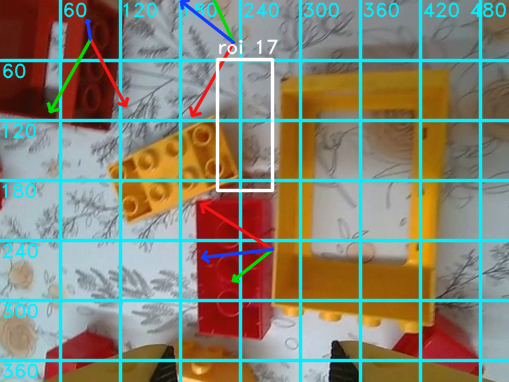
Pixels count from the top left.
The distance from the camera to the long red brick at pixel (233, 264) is 8 inches.
